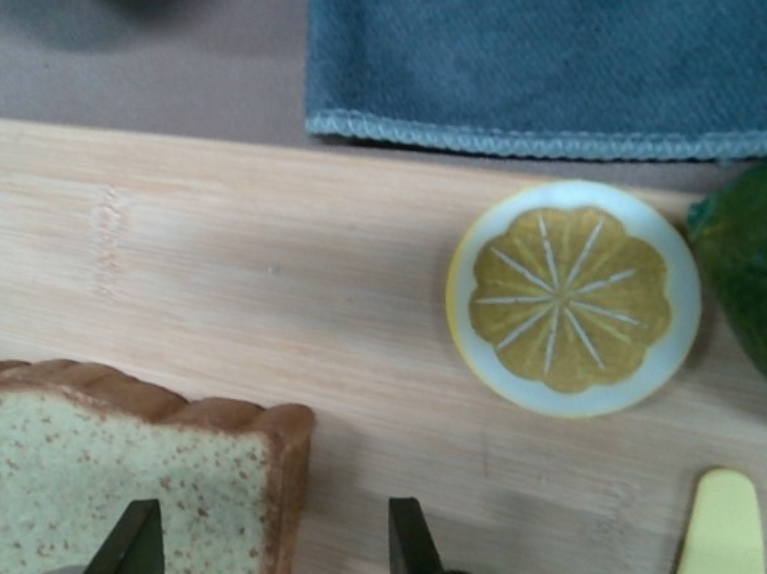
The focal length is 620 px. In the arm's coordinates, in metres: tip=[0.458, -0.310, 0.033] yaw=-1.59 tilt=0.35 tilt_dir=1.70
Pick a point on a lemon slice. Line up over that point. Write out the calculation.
Lemon slice: at (573, 298)
Going straight down, the gripper lands at: (290, 504)
Error right in the image ≈ 0.071 m
Error up in the image ≈ 0.060 m
Image right, in the arm's axes = (cos(yaw), sin(yaw)) = (cos(-1.59), sin(-1.59)) = (-0.019, -1.000)
Image up, in the arm's axes = (-sin(yaw), cos(yaw)) = (1.000, -0.019)
Move = error right · image right + error up · image up = 0.071 · (-0.019, -1.000) + 0.060 · (1.000, -0.019) = (0.059, -0.072) m
Goal = tip + move = (0.458, -0.310) + (0.059, -0.072) = (0.517, -0.382) m
Distance to move = √(0.059² + (-0.072)²) = 0.093 m
Lined up before moving (within 0.02 m)? 0.093 ≥ 0.02, so no
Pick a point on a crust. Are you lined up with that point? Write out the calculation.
Crust: at (288, 520)
Going straight down, the gripper lands at: (290, 504)
Error right in the image ≈ -0.003 m
Error up in the image ≈ -0.008 m
Image right, in the arm's axes = (cos(yaw), sin(yaw)) = (cos(-1.59), sin(-1.59)) = (-0.019, -1.000)
Image up, in the arm's axes = (-sin(yaw), cos(yaw)) = (1.000, -0.019)
Move = error right · image right + error up · image up = -0.003 · (-0.019, -1.000) + (-0.008) · (1.000, -0.019) = (-0.008, 0.003) m
Goal = tip + move = (0.458, -0.310) + (-0.008, 0.003) = (0.450, -0.307) m
Distance to move = √((-0.008)² + 0.003²) = 0.009 m
Lined up (within 0.02 m)? 0.009 < 0.02, so yes
